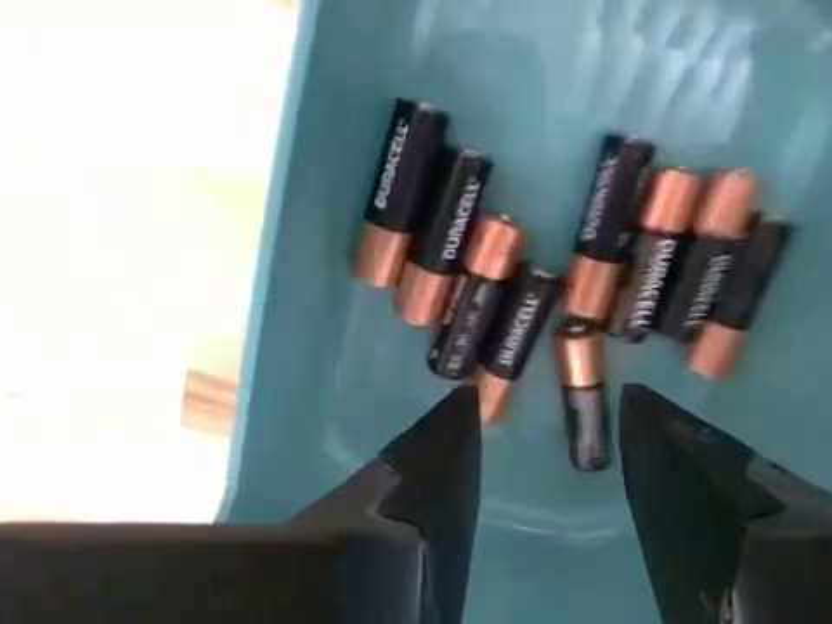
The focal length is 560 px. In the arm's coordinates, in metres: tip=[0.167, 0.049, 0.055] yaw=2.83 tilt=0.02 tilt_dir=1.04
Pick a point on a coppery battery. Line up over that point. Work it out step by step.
Coppery battery: at (413, 132)
Going straight down, the gripper lands at: (531, 313)
Error right in the image ≈ -0.031 m
Error up in the image ≈ 0.049 m
Image right, in the arm's axes = (cos(yaw), sin(yaw)) = (cos(2.83), sin(2.83)) = (-0.952, 0.307)
Image up, in the arm's axes = (-sin(yaw), cos(yaw)) = (-0.307, -0.952)
Move = error right × image right + error up × image up = -0.031 × (-0.952, 0.307) + 0.049 × (-0.307, -0.952) = (0.014, -0.056) m
Target = tip + move = (0.167, 0.049) + (0.014, -0.056) = (0.181, -0.007) m
Distance to move = √(0.014² + (-0.056)²) = 0.058 m
Already lined up (within 0.02 m)? 0.058 ≥ 0.02, so no
